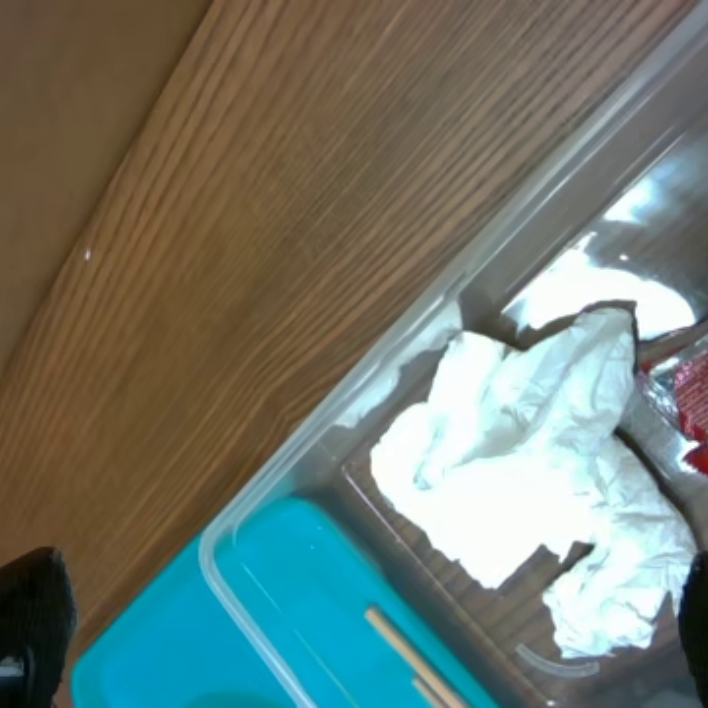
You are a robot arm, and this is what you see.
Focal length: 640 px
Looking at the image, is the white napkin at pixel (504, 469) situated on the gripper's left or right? Easy: right.
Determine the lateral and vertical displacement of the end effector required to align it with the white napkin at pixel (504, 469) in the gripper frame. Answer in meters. It's 0.05 m right and 0.08 m down in the gripper's frame.
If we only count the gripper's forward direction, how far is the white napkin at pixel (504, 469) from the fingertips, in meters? About 0.15 m along the axis.
